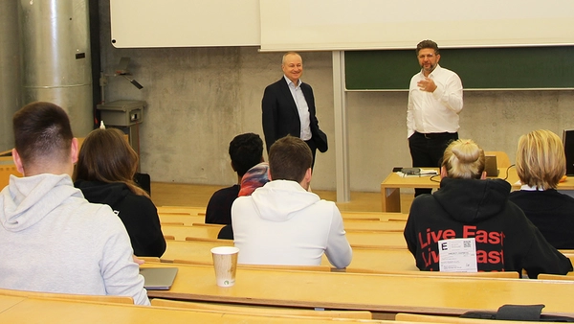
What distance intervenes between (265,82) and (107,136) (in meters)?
5.31

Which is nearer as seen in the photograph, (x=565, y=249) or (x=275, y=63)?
(x=565, y=249)

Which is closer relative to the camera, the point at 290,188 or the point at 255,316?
the point at 255,316

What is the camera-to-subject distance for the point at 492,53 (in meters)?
7.20

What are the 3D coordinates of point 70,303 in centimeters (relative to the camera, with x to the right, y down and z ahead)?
(-61, 40, 209)

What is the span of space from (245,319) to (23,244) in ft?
2.51

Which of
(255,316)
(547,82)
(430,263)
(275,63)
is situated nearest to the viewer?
(255,316)

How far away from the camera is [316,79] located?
839 cm

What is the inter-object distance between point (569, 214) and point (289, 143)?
1.34m

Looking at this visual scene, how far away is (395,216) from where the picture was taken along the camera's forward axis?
17.5ft

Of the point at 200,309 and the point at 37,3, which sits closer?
the point at 200,309

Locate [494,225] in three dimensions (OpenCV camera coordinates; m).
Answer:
(0.84, 0.26, 3.00)

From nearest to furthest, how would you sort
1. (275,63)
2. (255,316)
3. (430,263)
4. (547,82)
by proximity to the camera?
(255,316) < (430,263) < (547,82) < (275,63)

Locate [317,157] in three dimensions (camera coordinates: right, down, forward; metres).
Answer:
(0.35, -0.05, 8.66)

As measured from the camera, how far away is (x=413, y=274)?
2658mm

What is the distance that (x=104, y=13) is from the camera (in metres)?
9.09

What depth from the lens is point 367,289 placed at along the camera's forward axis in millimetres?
2461

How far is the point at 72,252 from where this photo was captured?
87.0 inches

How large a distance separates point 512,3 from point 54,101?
16.0 ft

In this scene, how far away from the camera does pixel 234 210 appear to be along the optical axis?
317cm

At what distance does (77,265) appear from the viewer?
87.5 inches

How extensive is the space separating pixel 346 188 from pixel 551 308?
18.9 feet

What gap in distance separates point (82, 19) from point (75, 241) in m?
6.57
